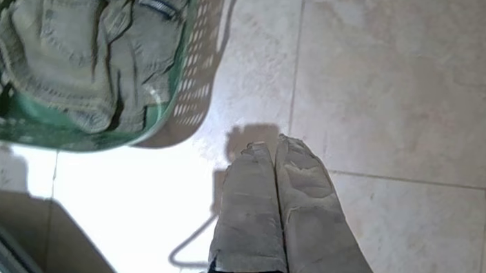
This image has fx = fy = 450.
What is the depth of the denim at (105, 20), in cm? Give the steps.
True span ≈ 21.4 cm
Edges: (14, 5), (180, 34)
Span in the image = √((180 - 14)² + (34 - 5)²) = 169 px
Depth = focal length × true span / span in the image = 450 × 21.4 / 169 = 57.0 cm
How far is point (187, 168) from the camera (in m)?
0.673
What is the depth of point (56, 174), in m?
0.647
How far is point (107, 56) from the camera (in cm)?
60.8
